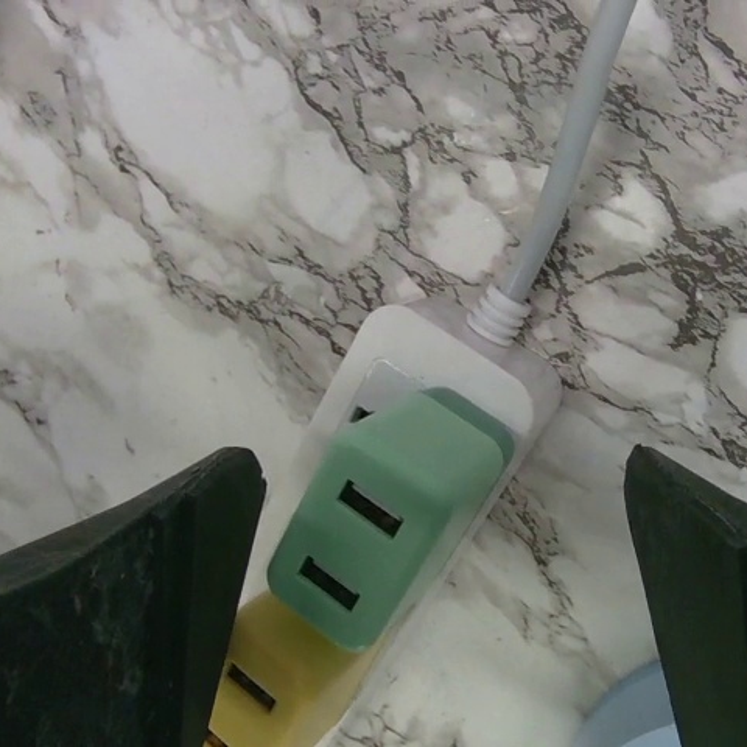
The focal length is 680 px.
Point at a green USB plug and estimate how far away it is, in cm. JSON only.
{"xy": [416, 459], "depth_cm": 11.9}
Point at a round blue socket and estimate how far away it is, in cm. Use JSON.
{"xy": [640, 691], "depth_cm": 17.9}
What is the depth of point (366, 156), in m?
0.190
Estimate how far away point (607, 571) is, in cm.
18.6
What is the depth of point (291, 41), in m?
0.191
